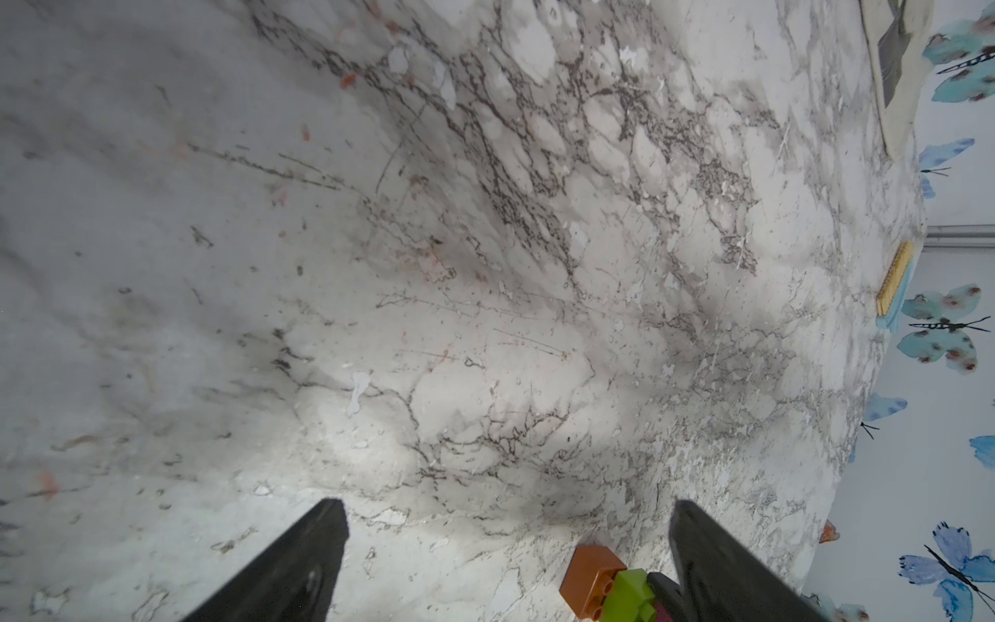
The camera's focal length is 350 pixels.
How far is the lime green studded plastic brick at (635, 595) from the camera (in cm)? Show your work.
Actual size: about 2.6 cm
Edge pixels: (607, 595), (653, 595)
Apparent size = 653 - 607 = 46 px
Depth = focal length * actual size / apparent size = 350 * 2.6 / 46 = 19.8 cm
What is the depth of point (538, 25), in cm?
14.5
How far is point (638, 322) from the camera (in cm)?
21.7
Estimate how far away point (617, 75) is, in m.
0.17
